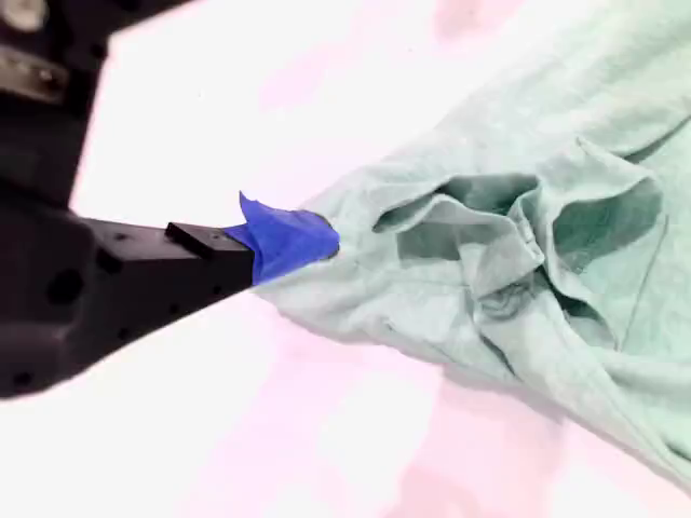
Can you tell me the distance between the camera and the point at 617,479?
103mm

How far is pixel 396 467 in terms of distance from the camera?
0.463 feet

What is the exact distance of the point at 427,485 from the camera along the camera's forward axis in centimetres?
13.3

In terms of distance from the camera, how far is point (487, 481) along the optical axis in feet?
0.40

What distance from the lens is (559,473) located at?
111mm

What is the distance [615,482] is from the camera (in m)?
0.10

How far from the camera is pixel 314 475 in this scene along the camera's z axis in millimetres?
163

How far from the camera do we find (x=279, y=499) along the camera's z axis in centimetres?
17.1
